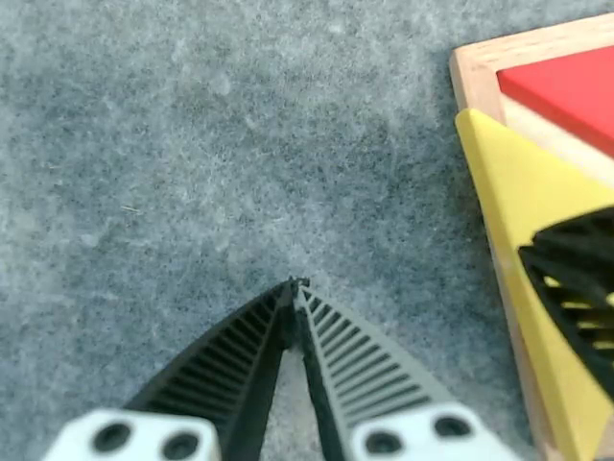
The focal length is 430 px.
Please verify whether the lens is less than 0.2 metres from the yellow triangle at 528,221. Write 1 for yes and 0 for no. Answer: 1
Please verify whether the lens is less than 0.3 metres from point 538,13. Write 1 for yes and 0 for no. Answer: 1
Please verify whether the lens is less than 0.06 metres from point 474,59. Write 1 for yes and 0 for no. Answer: 0
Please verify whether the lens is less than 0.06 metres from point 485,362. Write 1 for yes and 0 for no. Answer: 0
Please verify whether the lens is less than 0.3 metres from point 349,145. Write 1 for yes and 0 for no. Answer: 1
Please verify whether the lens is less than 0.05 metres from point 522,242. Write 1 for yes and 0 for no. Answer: 0
